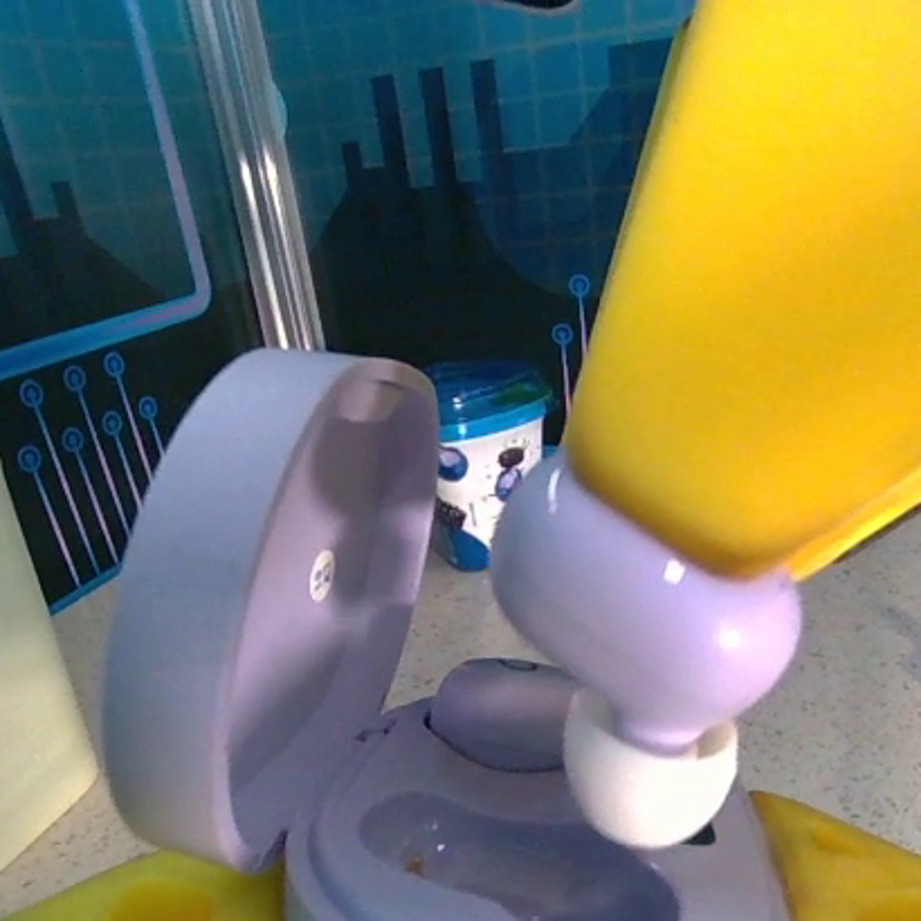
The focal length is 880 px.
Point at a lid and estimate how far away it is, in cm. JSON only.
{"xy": [320, 537], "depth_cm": 8.1}
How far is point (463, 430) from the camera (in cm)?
48.9
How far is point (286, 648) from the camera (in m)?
0.07
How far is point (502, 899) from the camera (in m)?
0.07
